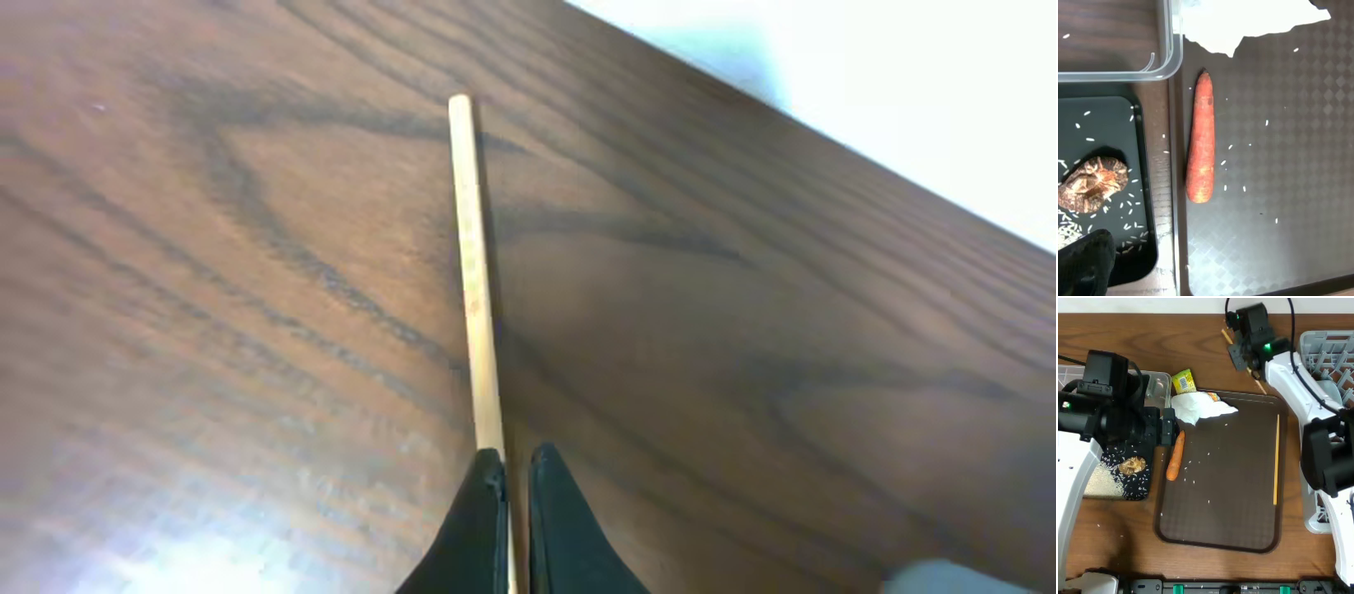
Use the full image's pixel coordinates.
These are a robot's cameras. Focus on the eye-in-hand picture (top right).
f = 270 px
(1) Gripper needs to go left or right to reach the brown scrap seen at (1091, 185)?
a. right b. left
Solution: b. left
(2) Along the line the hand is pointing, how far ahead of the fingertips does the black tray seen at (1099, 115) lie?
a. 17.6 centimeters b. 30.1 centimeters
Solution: a. 17.6 centimeters
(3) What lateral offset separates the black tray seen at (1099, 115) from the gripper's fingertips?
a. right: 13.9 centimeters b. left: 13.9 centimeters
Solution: b. left: 13.9 centimeters
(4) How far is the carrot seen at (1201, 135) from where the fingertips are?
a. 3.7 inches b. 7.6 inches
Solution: b. 7.6 inches
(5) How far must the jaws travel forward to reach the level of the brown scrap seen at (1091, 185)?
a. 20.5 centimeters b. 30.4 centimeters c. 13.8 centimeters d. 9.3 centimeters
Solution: c. 13.8 centimeters
